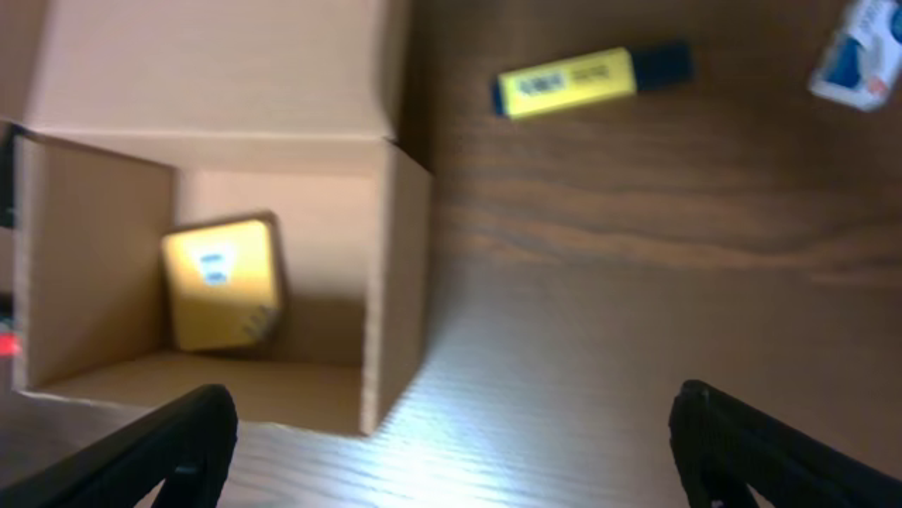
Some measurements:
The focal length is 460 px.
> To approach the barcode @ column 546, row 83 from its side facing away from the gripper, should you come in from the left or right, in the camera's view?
right
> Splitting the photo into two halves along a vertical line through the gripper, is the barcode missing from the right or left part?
left
